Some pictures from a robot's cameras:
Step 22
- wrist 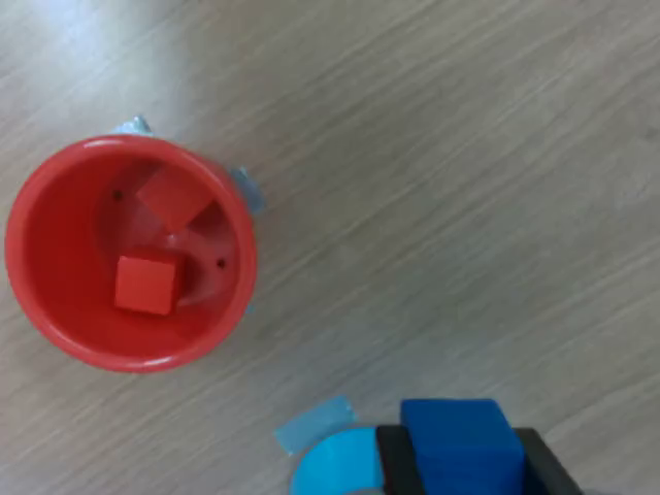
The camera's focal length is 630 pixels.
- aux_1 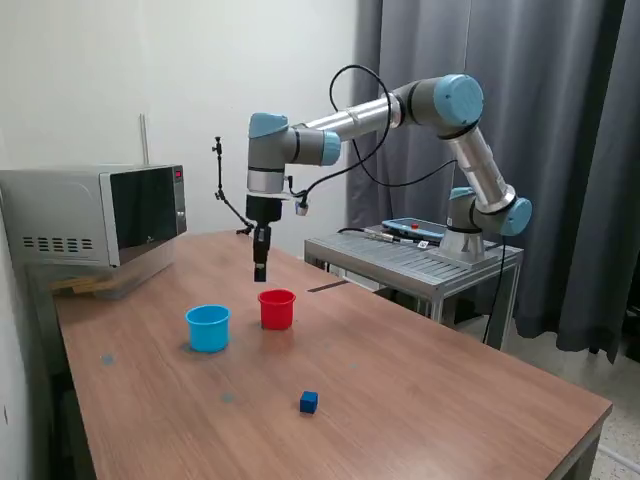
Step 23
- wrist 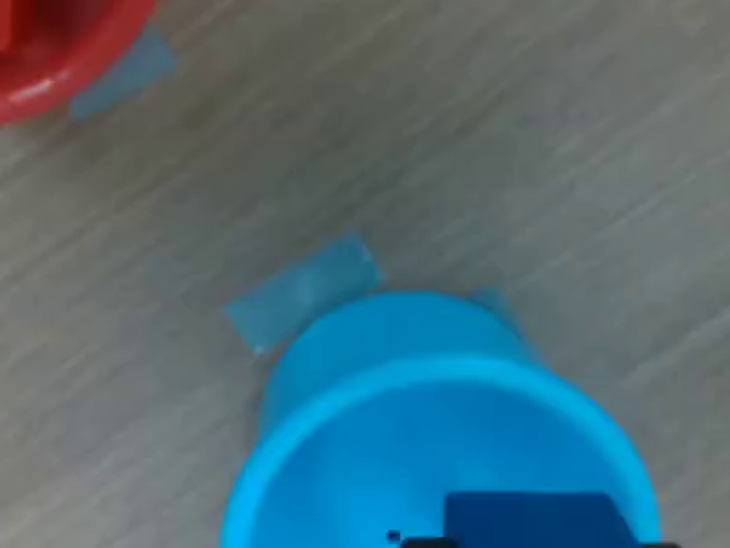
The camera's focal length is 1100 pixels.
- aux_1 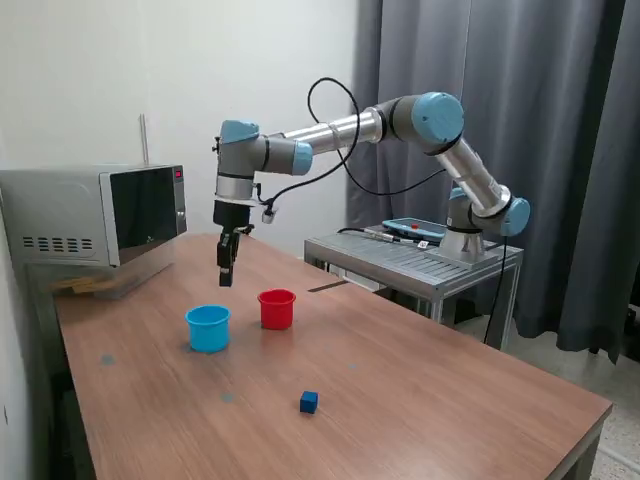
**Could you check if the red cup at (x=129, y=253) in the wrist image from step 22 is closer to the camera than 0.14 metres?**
No

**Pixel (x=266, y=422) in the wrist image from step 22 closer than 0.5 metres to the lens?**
Yes

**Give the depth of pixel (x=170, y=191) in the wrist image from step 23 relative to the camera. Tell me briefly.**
Depth: 0.299 metres.

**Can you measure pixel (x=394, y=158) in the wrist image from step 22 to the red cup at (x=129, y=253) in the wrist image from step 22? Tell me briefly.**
Best guess: 0.135 metres.

